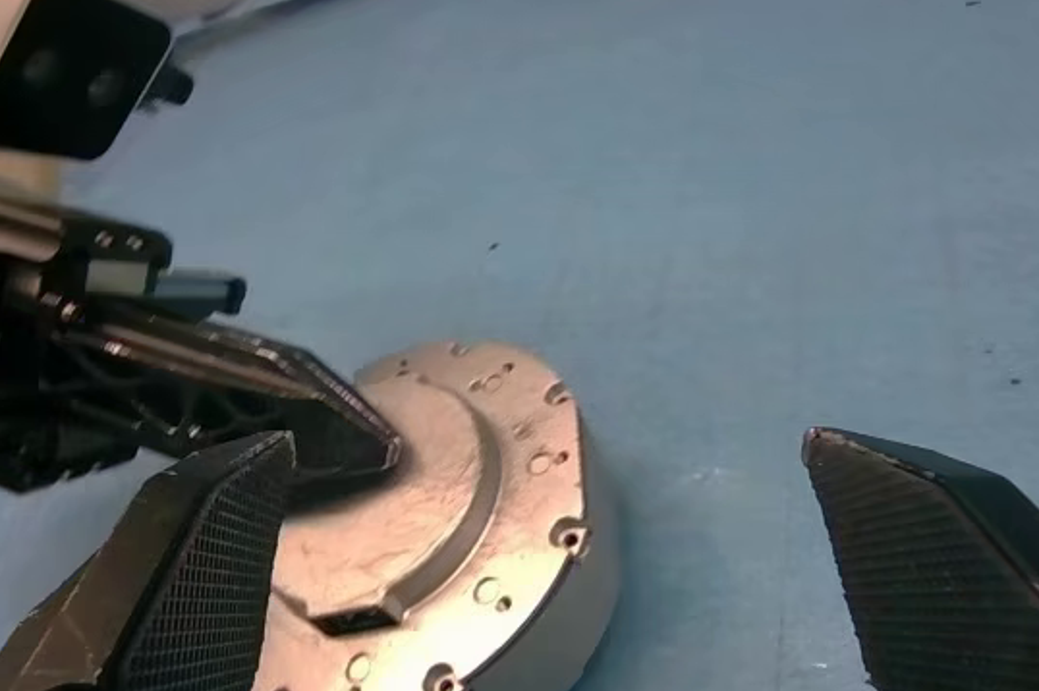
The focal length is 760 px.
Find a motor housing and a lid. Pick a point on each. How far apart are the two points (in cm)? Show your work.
Motor housing: at (501, 688), depth: about 13.8 cm
Lid: at (520, 412), depth: about 16.7 cm
Offset across the image: about 4.9 cm
Depth offset = 16.7 - 13.8 = 2.9 cm
Straight-line distance = sqrt(offset across the image^2 + depth offset^2) = sqrt(4.9^2 + 2.9^2) = 5.7 cm
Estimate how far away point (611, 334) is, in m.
0.238
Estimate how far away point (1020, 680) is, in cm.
6.3
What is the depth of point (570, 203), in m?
0.287
